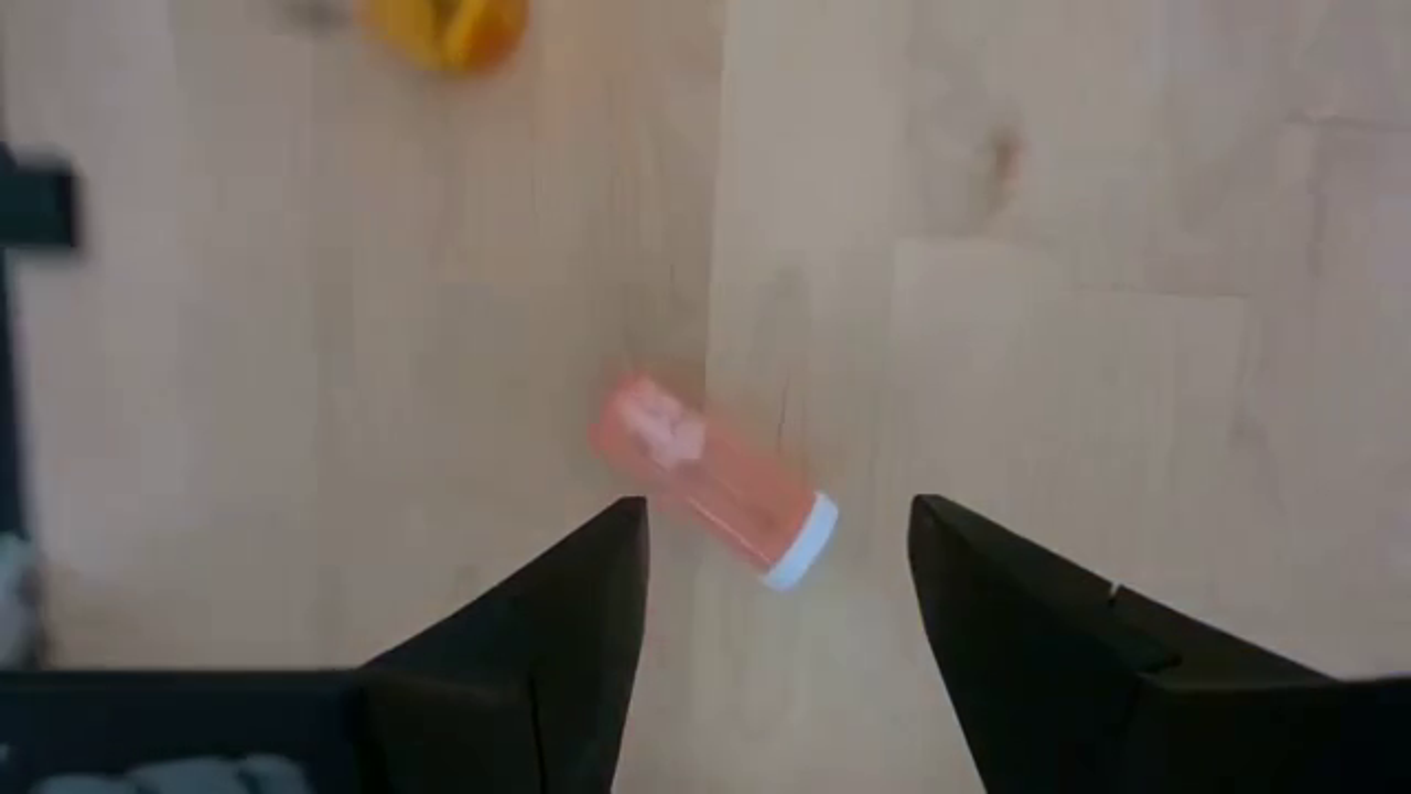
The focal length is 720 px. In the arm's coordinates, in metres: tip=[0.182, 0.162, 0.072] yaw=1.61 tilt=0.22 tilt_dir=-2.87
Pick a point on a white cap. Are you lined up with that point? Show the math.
White cap: pixel (796, 561)
Spot straight below the gripper: (766, 428)
Error right in the image ≈ 0.007 m
Error up in the image ≈ -0.029 m
Image right, in the arm's axes = (cos(yaw), sin(yaw)) = (cos(1.61), sin(1.61)) = (-0.039, 0.999)
Image up, in the arm's axes = (-sin(yaw), cos(yaw)) = (-0.999, -0.039)
Move = error right · image right + error up · image up = 0.007 · (-0.039, 0.999) + (-0.029) · (-0.999, -0.039) = (0.029, 0.008) m
Target = tip + move = (0.182, 0.162) + (0.029, 0.008) = (0.211, 0.170) m
Distance to move = √(0.029² + 0.008²) = 0.030 m
Lined up (within 0.02 m)? 0.030 ≥ 0.02, so no
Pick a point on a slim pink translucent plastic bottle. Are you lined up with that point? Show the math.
Slim pink translucent plastic bottle: pixel (677, 451)
Spot straight below the gripper: (766, 428)
Error right in the image ≈ -0.023 m
Error up in the image ≈ -0.005 m
Image right, in the arm's axes = (cos(yaw), sin(yaw)) = (cos(1.61), sin(1.61)) = (-0.039, 0.999)
Image up, in the arm's axes = (-sin(yaw), cos(yaw)) = (-0.999, -0.039)
Move = error right · image right + error up · image up = -0.023 · (-0.039, 0.999) + (-0.005) · (-0.999, -0.039) = (0.006, -0.023) m
Target = tip + move = (0.182, 0.162) + (0.006, -0.023) = (0.188, 0.139) m
Distance to move = √(0.006² + (-0.023)²) = 0.024 m
Lined up (within 0.02 m)? 0.024 ≥ 0.02, so no
